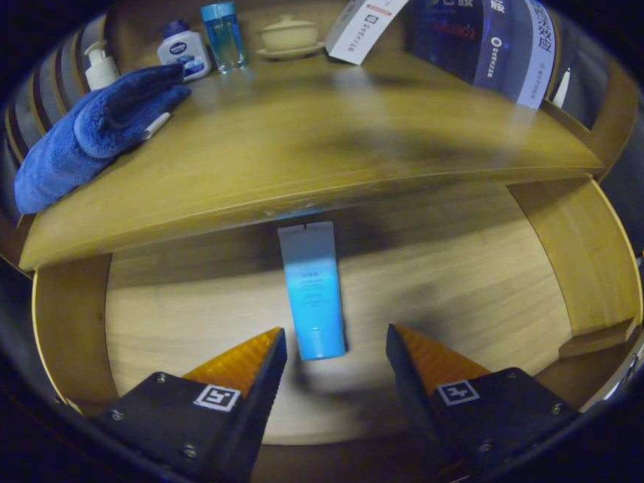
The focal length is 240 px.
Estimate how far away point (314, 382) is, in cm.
14.9
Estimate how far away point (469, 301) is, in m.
0.173
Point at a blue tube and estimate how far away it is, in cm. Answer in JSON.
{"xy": [322, 340], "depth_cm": 14.6}
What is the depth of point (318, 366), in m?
0.155
